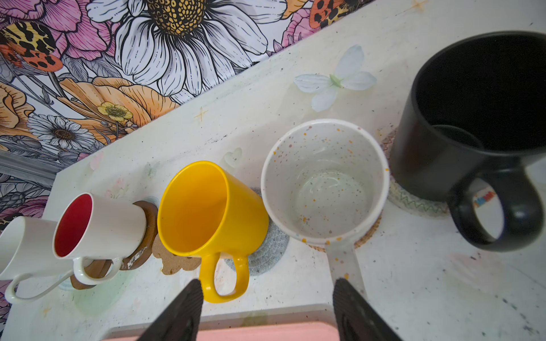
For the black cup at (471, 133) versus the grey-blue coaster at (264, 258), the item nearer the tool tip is the grey-blue coaster.
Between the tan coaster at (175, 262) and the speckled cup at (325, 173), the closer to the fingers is the speckled cup.
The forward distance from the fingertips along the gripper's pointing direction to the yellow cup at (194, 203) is 12.0 centimeters.
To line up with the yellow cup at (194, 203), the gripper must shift left.
